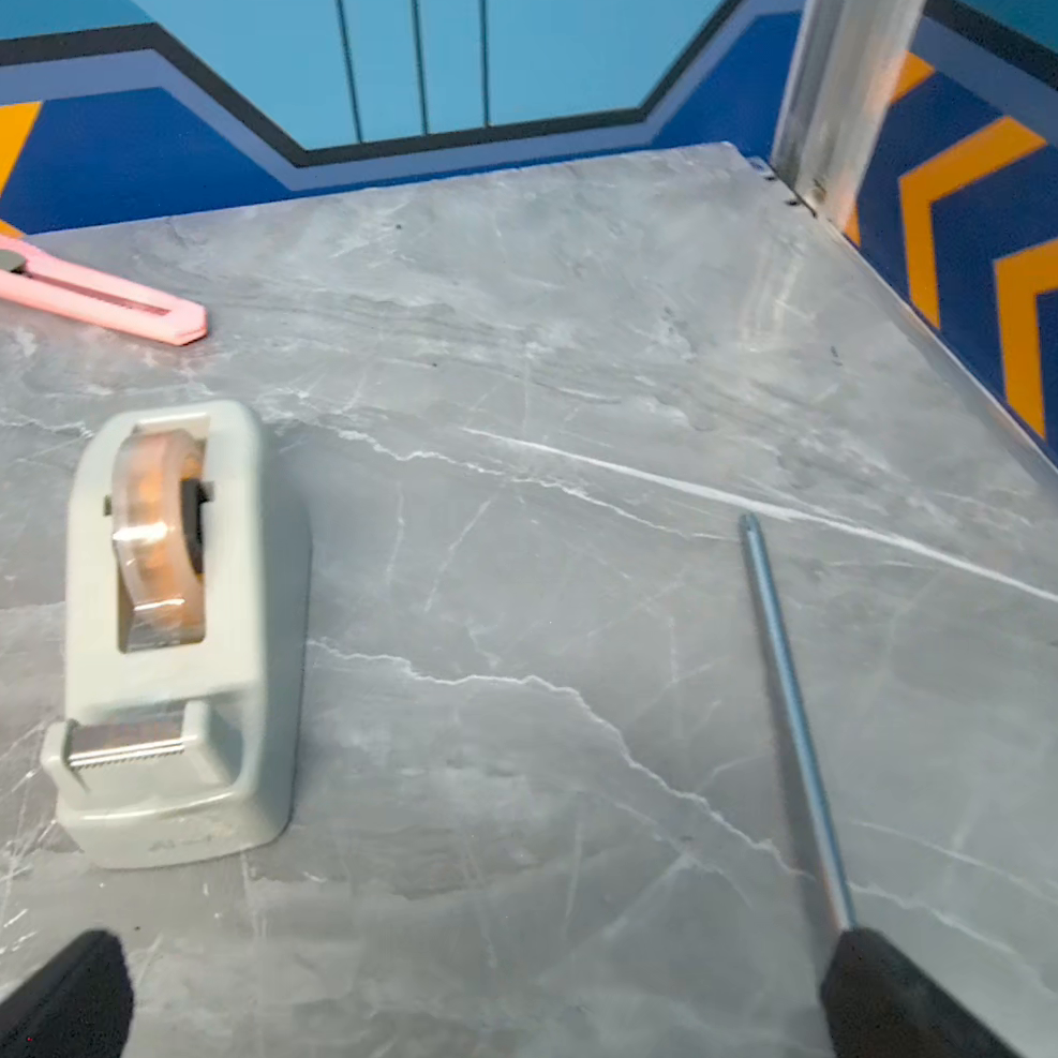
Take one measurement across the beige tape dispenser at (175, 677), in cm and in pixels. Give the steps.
Real size ≈ 12.0 cm
Edge pixels: (157, 865), (202, 404)
Size in pixels = √((202 − 157)² + (865 − 404)²) = 463 px
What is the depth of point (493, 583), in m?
0.23
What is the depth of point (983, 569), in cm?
23.1
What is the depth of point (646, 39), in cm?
39.5
